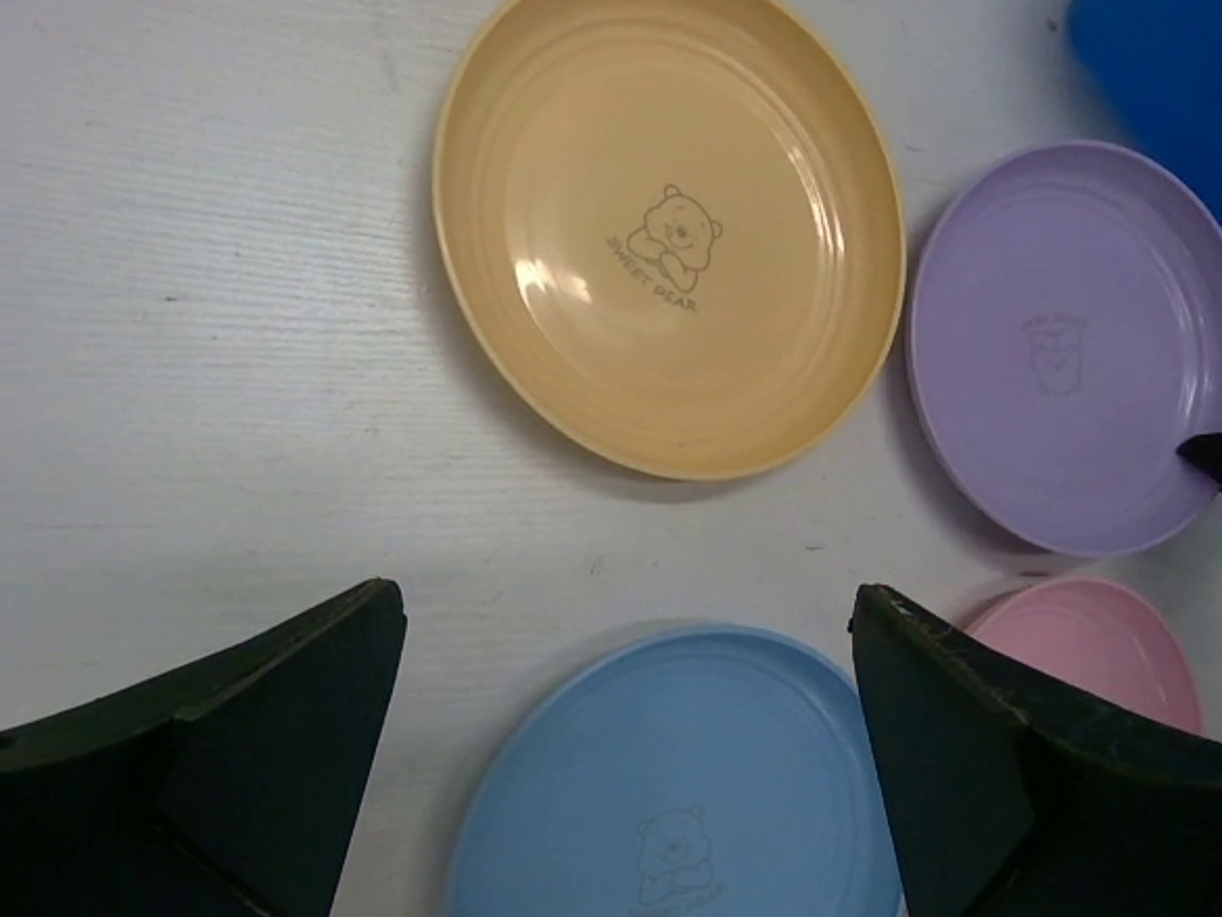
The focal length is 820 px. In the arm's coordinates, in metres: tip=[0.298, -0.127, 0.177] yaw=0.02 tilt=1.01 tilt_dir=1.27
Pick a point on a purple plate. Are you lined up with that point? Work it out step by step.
Purple plate: at (1083, 333)
Where the gripper would land if lowered vertically: (442, 574)
Offset right in the picture ≈ 0.327 m
Offset up in the picture ≈ 0.123 m
Picture right, in the arm's axes = (cos(yaw), sin(yaw)) = (cos(0.02), sin(0.02)) = (1.000, 0.020)
Picture up, in the arm's axes = (-sin(yaw), cos(yaw)) = (-0.020, 1.000)
Move = offset right · picture right + offset up · picture up = 0.327 · (1.000, 0.020) + 0.123 · (-0.020, 1.000) = (0.325, 0.130) m
Goal = tip + move = (0.298, -0.127) + (0.325, 0.130) = (0.623, 0.003) m
Distance to move = √(0.325² + 0.130²) = 0.350 m
Lined up (within 0.02 m)? 0.350 ≥ 0.02, so no
